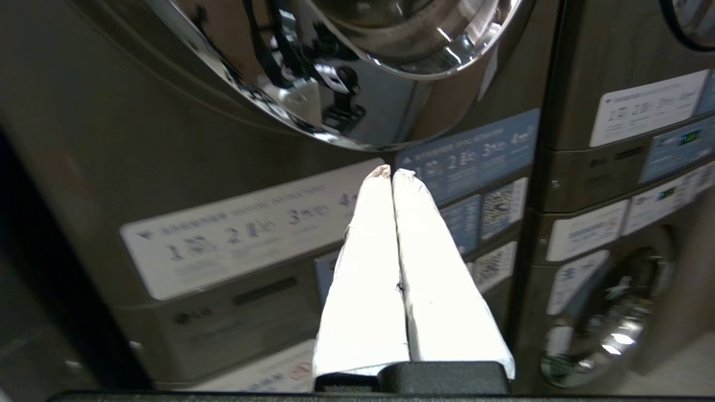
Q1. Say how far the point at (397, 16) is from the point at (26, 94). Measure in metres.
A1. 0.337 metres

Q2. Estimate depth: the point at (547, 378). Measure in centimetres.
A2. 100.0 centimetres

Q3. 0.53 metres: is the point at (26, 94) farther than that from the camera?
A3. no

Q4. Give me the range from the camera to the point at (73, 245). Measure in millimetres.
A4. 346 millimetres

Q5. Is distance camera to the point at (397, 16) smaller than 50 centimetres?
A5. yes

